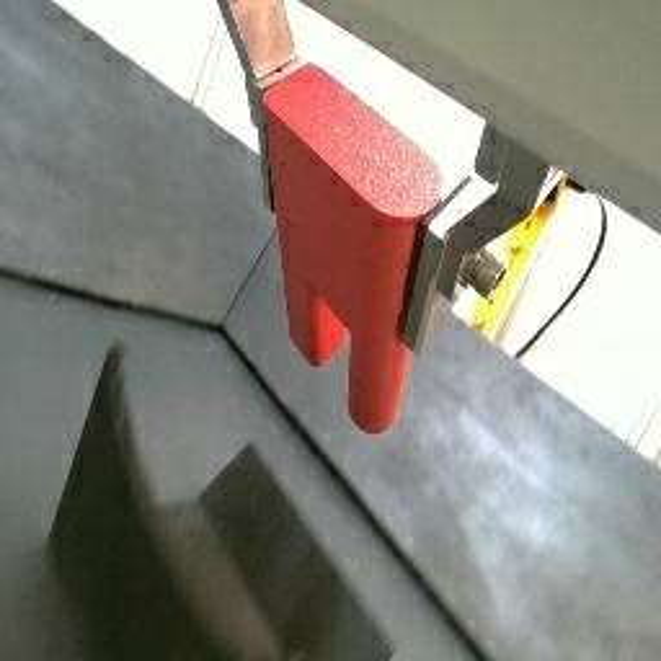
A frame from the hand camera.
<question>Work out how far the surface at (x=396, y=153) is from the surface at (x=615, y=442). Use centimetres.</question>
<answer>About 34.8 centimetres</answer>
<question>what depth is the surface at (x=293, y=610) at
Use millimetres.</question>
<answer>About 199 millimetres</answer>
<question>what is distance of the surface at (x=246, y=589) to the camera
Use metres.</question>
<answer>About 0.207 metres</answer>
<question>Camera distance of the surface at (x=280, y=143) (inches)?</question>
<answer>About 5.1 inches</answer>
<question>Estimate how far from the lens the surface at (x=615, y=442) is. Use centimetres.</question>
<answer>About 34.8 centimetres</answer>
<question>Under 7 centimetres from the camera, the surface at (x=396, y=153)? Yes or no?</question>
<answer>No</answer>
